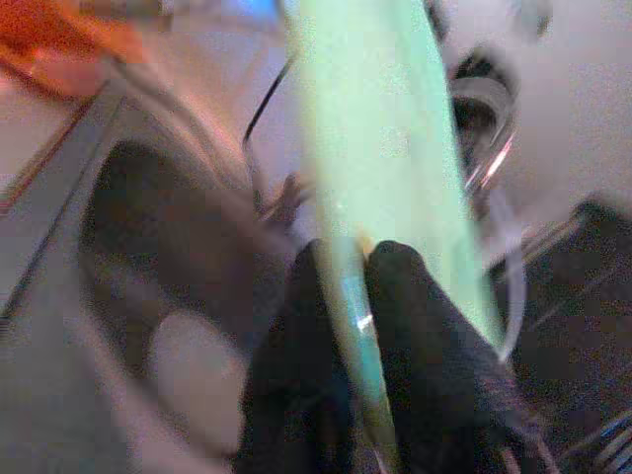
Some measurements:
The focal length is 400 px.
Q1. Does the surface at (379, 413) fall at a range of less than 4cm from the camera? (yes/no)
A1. no

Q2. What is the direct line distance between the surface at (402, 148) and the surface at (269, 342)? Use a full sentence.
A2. Between the surface at (402, 148) and the surface at (269, 342), the distance is 12.1cm.

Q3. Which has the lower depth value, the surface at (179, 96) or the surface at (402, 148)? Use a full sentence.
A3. In the depth comparison of the surface at (179, 96) and the surface at (402, 148), the closer one is the surface at (402, 148).

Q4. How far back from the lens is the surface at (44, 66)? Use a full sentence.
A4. Measured from the camera, the surface at (44, 66) is 27.7cm away.

